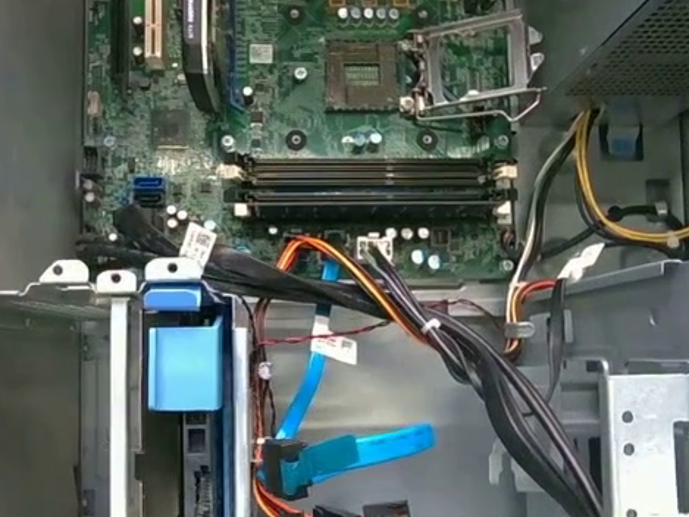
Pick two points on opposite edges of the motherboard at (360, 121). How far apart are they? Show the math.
True size ≈ 24.4 cm
Endpoints: (85, 121), (513, 121)
Size in pixels = 513 - 85 = 428 px
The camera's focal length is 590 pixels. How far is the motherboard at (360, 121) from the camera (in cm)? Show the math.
Depth = focal length × true size / size in pixels = 590 × 24.4 / 428 = 33.6 cm
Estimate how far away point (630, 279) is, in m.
0.217
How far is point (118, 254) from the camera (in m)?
0.276
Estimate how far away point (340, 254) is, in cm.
28.4
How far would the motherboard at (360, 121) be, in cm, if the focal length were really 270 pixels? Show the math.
Depth = focal length × true size / size in pixels = 270 × 24.4 / 428 = 15.4 cm
